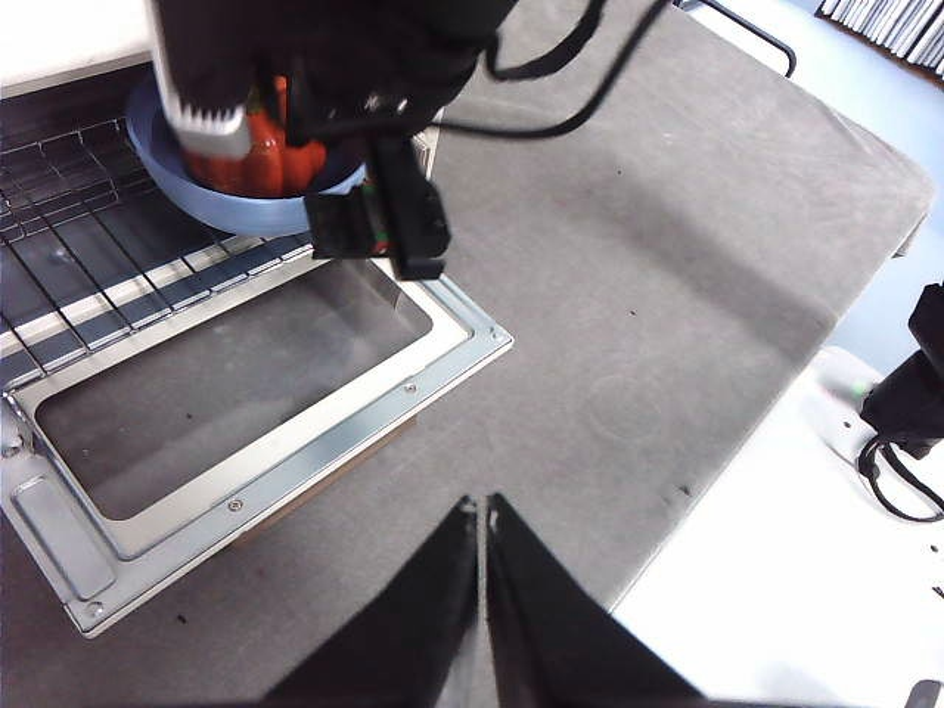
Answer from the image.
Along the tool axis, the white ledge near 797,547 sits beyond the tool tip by 27 cm.
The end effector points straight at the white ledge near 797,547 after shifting 21 cm to the right and 21 cm down.
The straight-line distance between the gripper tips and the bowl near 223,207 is 31 cm.
